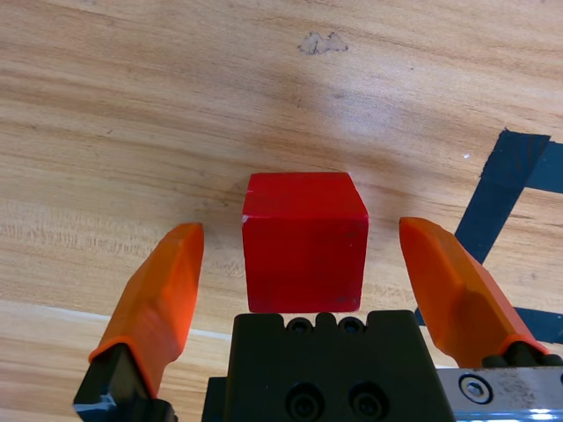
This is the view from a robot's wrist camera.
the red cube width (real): 38mm.
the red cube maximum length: 54mm.
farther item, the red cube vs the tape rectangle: The tape rectangle.
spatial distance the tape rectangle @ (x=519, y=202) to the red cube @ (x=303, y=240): 106mm.
